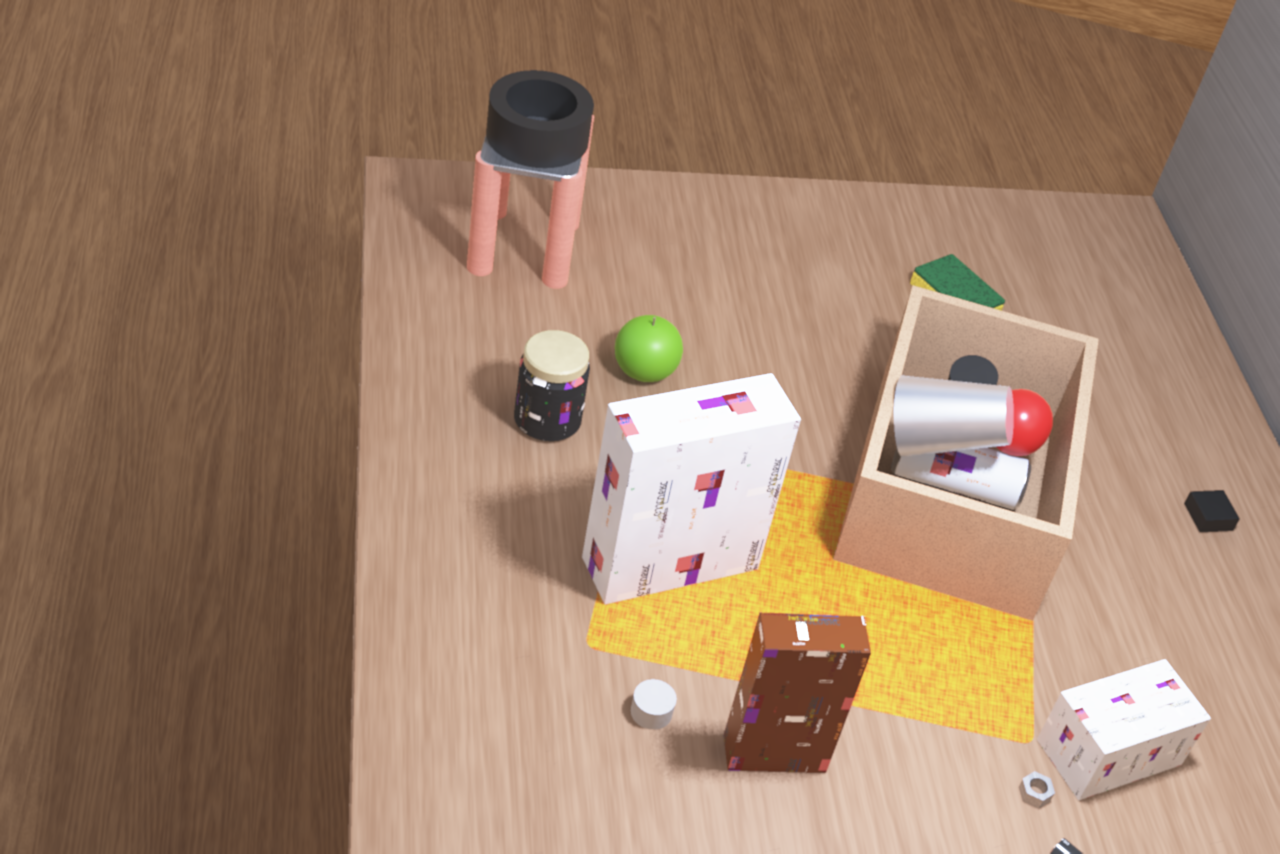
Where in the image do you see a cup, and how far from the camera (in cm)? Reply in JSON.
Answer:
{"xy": [950, 415], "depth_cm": 163.0}

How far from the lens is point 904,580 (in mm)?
1646

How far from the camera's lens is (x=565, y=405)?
5.503 ft

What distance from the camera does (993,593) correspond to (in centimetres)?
162.4

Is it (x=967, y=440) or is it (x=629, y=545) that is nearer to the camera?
(x=629, y=545)

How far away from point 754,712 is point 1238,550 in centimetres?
63.0

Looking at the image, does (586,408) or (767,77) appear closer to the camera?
(586,408)

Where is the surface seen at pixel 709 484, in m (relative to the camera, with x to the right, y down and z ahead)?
(0.062, 0.051, 1.506)

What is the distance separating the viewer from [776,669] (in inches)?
53.68

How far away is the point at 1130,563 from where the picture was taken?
1.707 m

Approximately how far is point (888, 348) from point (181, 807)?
3.398ft

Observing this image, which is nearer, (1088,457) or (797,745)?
(797,745)

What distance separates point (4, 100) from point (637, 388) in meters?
1.795

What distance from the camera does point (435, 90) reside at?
326.3cm

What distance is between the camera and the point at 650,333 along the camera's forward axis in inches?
69.16

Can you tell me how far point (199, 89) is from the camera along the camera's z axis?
3161 millimetres

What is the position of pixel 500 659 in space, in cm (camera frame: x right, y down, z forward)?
(-12.5, 20.8, 151.5)

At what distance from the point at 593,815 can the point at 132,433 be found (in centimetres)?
136.2
